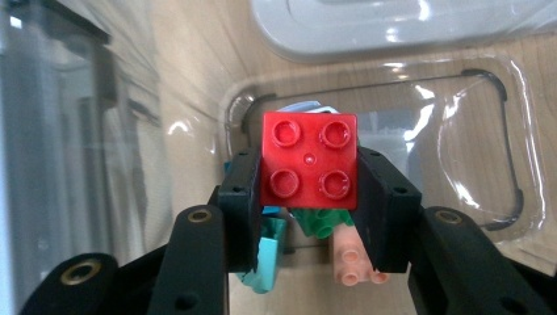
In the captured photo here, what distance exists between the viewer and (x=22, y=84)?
75mm

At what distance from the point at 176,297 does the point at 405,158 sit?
0.554 ft

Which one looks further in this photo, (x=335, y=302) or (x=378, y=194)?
(x=335, y=302)

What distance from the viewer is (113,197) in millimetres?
192

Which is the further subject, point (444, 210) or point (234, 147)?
point (234, 147)

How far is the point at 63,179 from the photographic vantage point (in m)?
0.078

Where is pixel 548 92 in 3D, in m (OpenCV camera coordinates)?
(0.175, -0.042, 0.184)

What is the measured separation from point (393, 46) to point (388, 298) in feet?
0.533

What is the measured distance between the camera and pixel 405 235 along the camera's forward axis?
7.6 centimetres

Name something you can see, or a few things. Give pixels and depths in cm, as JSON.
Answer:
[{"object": "green brick", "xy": [318, 222], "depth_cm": 12.9}, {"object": "teal brick", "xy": [269, 252], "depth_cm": 14.8}, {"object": "pale pink brick", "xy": [351, 259], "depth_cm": 15.7}]

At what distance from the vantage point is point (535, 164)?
181mm

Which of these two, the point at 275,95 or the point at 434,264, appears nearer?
the point at 434,264

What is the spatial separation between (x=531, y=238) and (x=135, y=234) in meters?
0.256

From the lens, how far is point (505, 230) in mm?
180

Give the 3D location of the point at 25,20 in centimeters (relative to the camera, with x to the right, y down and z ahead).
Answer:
(-6.0, -3.3, 6.8)

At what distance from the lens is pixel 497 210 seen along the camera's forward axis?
18.1cm

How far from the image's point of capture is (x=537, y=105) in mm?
183

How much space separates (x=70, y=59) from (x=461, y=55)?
211 millimetres
